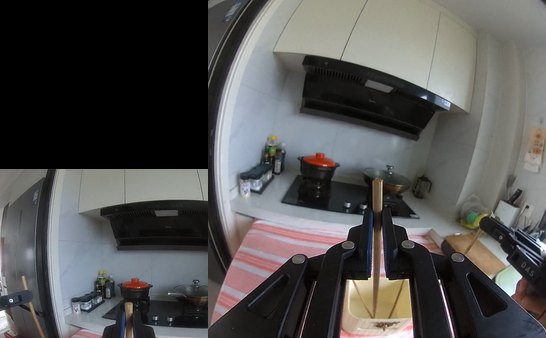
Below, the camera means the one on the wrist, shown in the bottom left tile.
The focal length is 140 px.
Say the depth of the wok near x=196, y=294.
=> The wok near x=196, y=294 appears at a camera distance of 24.9 inches.
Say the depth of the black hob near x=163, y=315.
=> The black hob near x=163, y=315 appears at a camera distance of 29.3 inches.
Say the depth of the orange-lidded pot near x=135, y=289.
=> The orange-lidded pot near x=135, y=289 appears at a camera distance of 33.7 inches.
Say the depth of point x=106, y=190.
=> Point x=106, y=190 appears at a camera distance of 36.6 inches.
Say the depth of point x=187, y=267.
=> Point x=187, y=267 appears at a camera distance of 38.7 inches.
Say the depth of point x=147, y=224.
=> Point x=147, y=224 appears at a camera distance of 38.5 inches.
